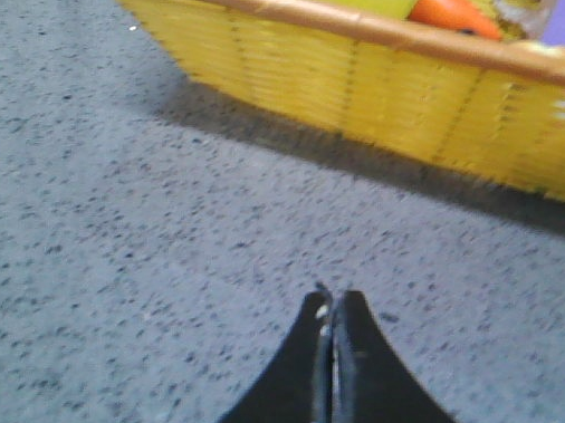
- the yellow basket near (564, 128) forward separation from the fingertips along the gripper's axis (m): 0.096
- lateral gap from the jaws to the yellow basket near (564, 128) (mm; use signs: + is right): 86
